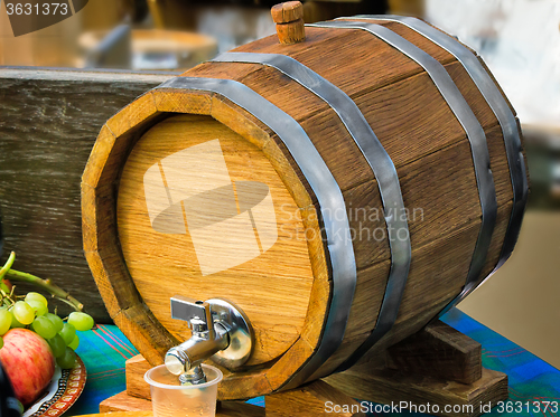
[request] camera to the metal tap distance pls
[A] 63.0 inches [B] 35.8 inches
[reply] [B] 35.8 inches
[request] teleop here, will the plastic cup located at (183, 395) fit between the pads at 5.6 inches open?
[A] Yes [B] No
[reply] [A] Yes
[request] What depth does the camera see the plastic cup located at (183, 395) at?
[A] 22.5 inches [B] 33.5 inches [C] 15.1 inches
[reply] [B] 33.5 inches
